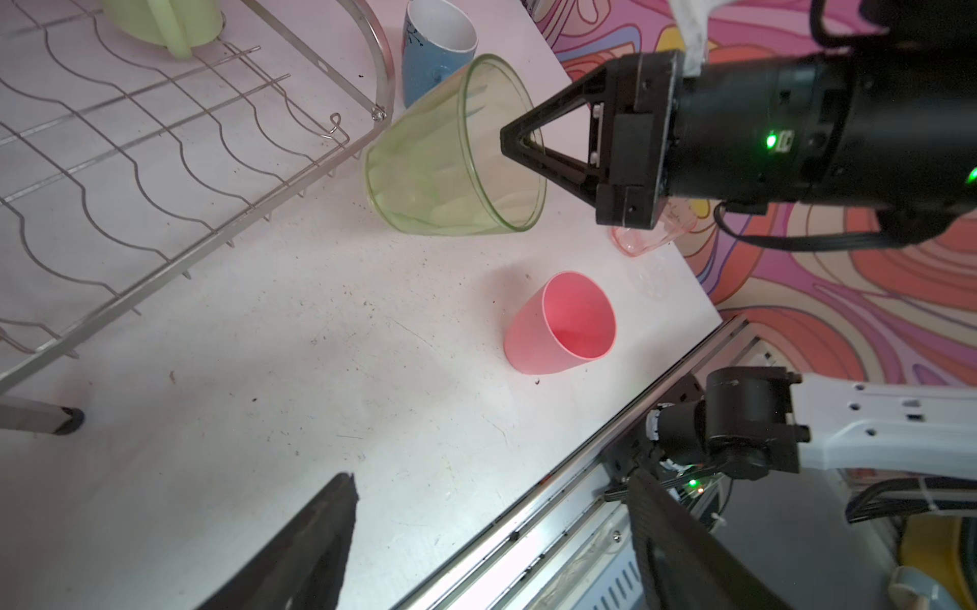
Loading items starting from the right side of the image, is the opaque pink tumbler loaded after or before the pale-green mug?
=> Before.
If the image were flipped vertically, which would be further left, the opaque pink tumbler or the pale-green mug?
=> The pale-green mug.
If the image were displayed upside down on a monitor, which of the opaque pink tumbler or the pale-green mug would a viewer see further down the screen?
=> The pale-green mug.
